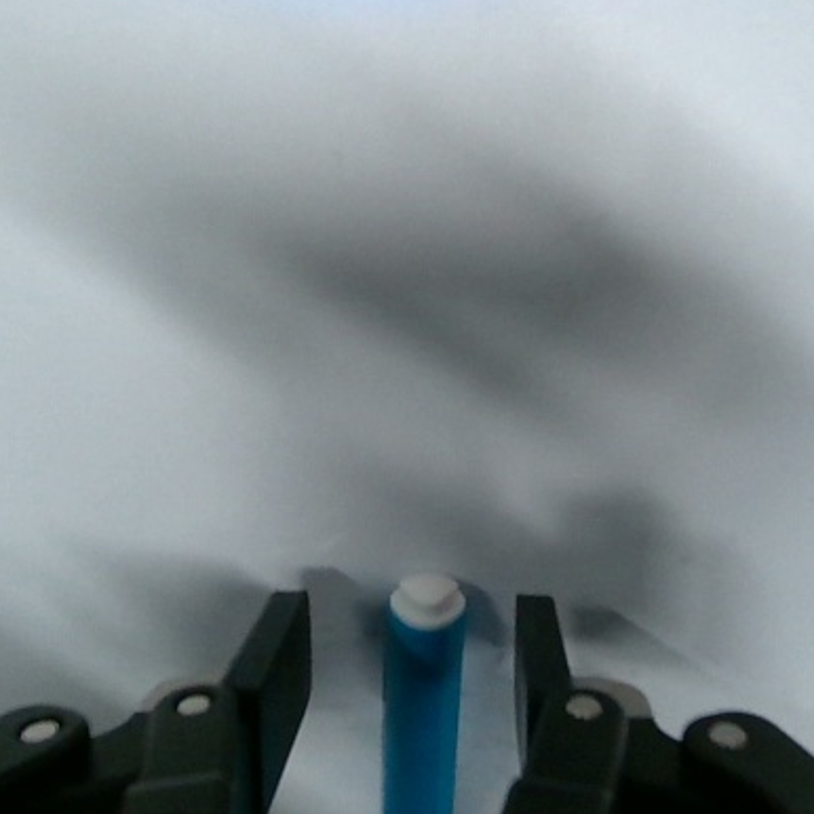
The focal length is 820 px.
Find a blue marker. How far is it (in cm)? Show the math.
Pixel: (420, 722)
Endpoints: (385, 711), (461, 712)
Apparent size = sqrt((461 - 385)^2 + (712 - 711)^2) = 76 px
Actual size ≈ 1.6 cm
Depth = focal length * actual size / apparent size = 820 * 1.6 / 76 = 17.3 cm
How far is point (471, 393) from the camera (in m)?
0.16
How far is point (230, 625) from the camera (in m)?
0.18
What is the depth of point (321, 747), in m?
0.18
